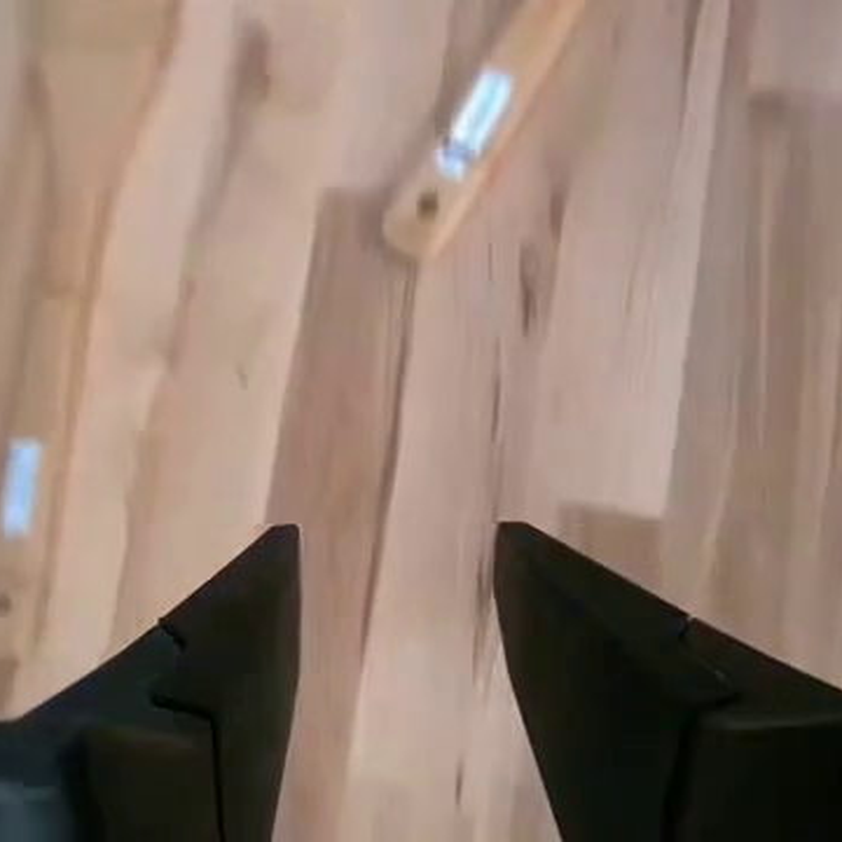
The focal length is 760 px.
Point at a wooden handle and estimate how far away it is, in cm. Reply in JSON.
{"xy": [433, 197], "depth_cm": 26.5}
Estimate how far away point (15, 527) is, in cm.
29.8
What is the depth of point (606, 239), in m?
0.26
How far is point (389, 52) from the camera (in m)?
0.29
